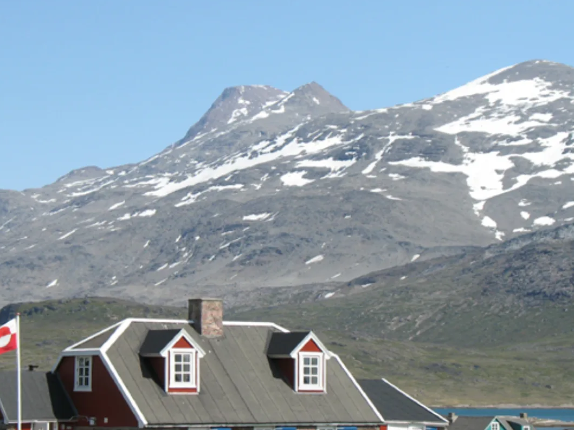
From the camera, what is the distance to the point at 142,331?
5210 cm

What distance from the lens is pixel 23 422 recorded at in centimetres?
4890

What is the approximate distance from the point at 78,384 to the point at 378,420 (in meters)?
13.6

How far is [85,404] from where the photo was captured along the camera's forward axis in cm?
5004

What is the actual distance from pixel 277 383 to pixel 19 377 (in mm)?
11888

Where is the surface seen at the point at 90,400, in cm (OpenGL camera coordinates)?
(-833, -789, -4980)

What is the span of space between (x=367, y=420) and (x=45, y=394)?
14.3 meters

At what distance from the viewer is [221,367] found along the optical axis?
171 ft

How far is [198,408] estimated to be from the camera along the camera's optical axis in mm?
48727

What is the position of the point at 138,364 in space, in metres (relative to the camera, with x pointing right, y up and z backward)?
(-6.34, -6.41, -50.12)

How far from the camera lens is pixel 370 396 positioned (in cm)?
5767

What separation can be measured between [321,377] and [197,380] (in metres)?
6.55

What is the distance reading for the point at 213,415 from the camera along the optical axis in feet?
159

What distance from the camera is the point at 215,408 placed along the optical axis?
161 feet

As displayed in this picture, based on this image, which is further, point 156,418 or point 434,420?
point 434,420

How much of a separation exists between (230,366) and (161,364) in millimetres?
3671

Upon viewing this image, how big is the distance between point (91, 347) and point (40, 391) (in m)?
2.98

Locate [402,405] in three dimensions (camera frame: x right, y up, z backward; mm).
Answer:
(5638, -9280, -57426)

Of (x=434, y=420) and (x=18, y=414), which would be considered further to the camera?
(x=434, y=420)

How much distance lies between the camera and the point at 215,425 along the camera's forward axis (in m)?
48.3
